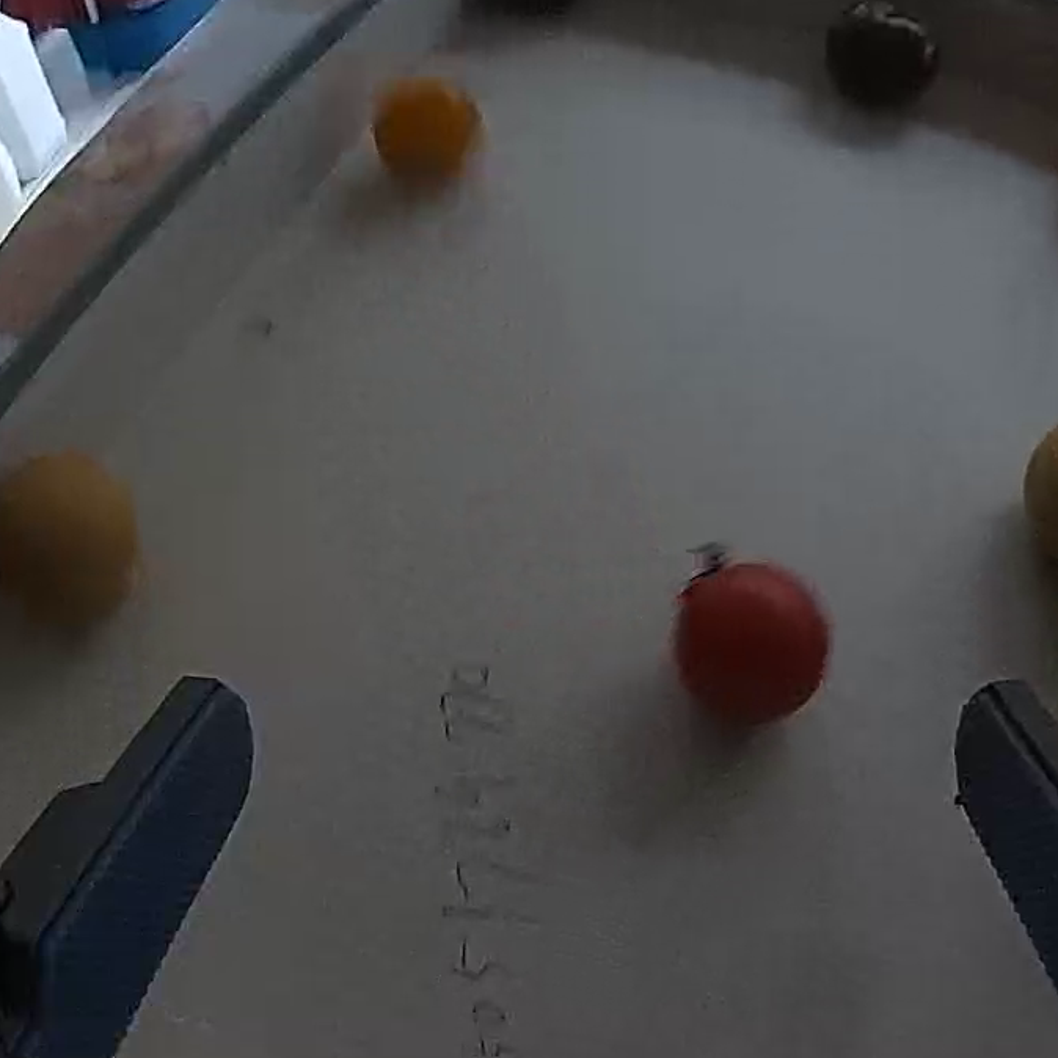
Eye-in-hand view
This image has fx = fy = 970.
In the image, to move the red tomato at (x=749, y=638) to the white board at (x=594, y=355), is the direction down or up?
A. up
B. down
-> A
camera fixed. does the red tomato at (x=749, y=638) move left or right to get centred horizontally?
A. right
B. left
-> B
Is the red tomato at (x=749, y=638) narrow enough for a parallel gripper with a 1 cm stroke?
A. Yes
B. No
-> B
